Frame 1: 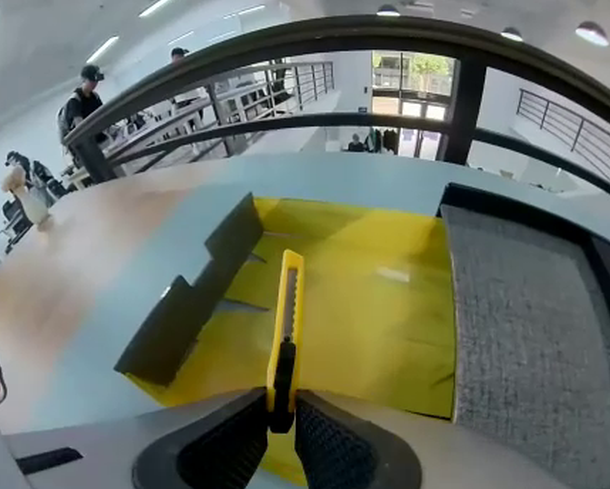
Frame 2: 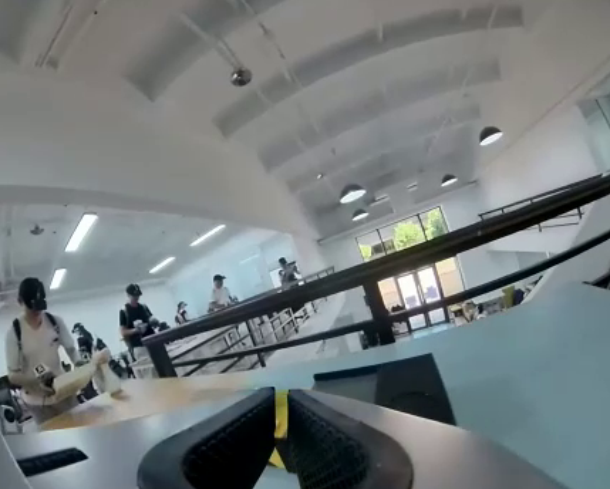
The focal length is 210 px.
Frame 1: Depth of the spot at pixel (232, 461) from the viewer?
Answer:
about 6 centimeters
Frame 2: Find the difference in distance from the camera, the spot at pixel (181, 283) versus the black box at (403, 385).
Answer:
about 547 centimeters
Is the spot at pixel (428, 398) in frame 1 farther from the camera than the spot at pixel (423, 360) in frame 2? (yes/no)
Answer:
no
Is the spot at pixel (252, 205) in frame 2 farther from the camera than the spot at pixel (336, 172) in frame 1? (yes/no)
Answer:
yes
